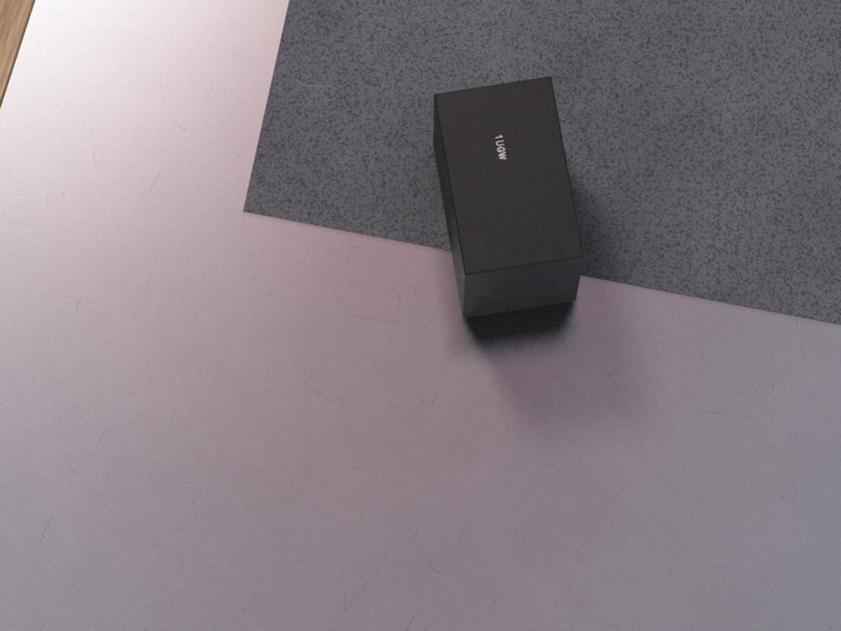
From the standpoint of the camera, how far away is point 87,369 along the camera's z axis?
169.5 cm

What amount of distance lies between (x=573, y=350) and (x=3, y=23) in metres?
0.915

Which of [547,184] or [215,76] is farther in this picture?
[215,76]

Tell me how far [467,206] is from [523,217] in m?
0.029

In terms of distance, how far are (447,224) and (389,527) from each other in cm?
16.4

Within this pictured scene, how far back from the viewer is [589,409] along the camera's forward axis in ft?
5.544

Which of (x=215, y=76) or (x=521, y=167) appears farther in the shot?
(x=215, y=76)

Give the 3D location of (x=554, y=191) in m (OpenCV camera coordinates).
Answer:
(0.068, -0.062, 1.628)

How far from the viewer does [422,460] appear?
1.683 metres

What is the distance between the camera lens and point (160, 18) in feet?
5.722

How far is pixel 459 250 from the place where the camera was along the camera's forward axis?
5.353 ft

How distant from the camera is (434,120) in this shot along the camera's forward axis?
167.7 cm

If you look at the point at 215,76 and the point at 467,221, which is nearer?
the point at 467,221

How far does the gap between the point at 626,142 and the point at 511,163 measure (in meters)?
0.115

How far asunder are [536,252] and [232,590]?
0.237 meters

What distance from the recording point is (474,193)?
5.339 ft

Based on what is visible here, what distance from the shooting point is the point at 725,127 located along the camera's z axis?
1.728 meters

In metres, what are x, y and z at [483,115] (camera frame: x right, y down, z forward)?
(0.032, -0.102, 1.638)

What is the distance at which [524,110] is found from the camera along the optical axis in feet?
5.375

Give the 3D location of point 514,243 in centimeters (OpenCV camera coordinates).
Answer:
(4.7, -3.6, 162.1)
